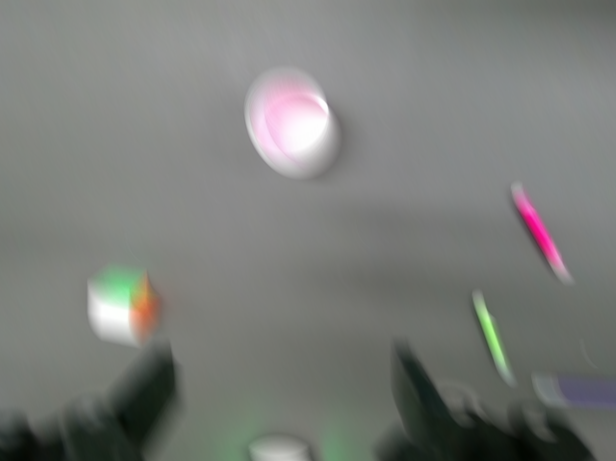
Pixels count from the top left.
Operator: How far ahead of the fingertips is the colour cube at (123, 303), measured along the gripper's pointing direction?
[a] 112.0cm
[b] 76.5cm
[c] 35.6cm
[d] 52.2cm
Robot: c
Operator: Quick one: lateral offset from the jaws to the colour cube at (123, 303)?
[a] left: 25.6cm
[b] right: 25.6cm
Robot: a
